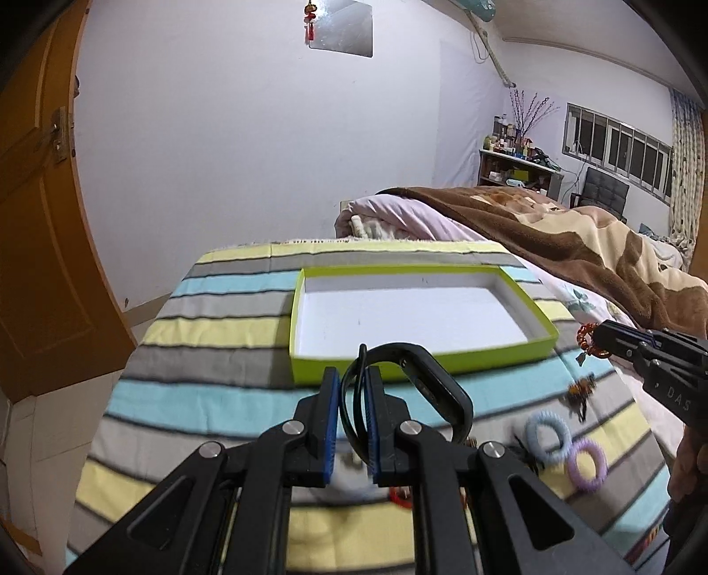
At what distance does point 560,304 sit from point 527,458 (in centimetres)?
27.7

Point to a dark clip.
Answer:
(579, 392)

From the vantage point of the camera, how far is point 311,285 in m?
0.336

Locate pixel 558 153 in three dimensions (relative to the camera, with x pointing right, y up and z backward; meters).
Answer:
(1.890, 1.367, -1.635)

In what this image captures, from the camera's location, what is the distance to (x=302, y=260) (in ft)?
1.349

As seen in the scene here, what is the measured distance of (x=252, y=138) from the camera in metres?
0.990

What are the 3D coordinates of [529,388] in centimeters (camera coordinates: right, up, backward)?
(17.7, -8.3, -21.7)

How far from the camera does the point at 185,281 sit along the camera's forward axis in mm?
363

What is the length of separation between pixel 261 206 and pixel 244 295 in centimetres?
101.1

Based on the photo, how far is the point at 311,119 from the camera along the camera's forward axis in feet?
3.561

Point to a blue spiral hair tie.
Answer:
[548, 436]

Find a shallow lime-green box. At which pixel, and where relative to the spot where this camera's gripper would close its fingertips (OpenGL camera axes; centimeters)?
(309, 373), offset (-3.3, -2.2, -8.6)

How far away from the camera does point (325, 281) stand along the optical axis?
1.103 feet

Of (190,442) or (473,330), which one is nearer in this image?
(190,442)

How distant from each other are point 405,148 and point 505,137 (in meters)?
1.301

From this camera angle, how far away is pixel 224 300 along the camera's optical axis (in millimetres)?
325

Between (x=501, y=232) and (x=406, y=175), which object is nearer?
(x=501, y=232)

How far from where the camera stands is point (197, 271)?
0.389 meters

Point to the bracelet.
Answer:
[586, 339]

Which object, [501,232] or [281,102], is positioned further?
[281,102]

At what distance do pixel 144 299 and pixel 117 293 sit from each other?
15.4 centimetres

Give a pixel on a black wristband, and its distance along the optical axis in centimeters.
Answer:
(437, 384), 10.6 centimeters
